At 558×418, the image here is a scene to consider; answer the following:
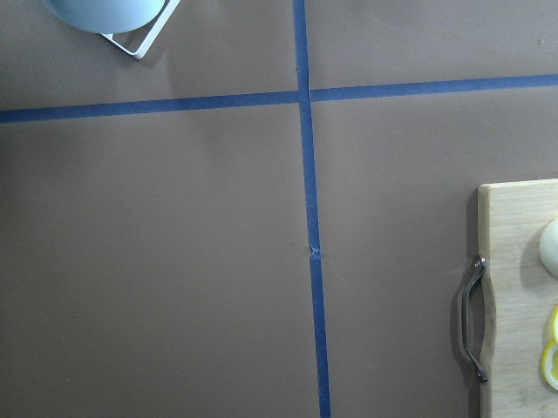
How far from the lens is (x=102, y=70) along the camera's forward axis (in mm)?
324

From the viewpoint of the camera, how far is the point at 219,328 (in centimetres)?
35.3

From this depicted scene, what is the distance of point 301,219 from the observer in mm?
346

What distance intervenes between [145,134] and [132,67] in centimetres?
5.4

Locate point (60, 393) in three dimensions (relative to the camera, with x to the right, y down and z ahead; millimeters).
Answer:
(-190, 158, 350)

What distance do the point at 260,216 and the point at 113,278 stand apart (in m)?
0.134

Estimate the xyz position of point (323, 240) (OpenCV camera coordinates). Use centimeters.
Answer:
(3.8, 2.5, 35.0)

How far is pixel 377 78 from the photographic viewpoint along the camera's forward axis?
33.8 centimetres

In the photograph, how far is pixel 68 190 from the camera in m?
0.333

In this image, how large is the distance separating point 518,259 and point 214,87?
0.964 feet

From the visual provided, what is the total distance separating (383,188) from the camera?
1.141 feet

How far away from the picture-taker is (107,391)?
35.2 cm

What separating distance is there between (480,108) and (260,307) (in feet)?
0.837

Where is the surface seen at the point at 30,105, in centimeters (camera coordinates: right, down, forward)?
(-20.0, -8.5, 32.4)

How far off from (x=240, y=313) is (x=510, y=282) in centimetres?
23.3

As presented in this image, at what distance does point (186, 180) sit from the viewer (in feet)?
1.107

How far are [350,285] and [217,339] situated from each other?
12.6 cm

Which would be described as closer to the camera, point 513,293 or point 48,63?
point 48,63

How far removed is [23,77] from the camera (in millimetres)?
321
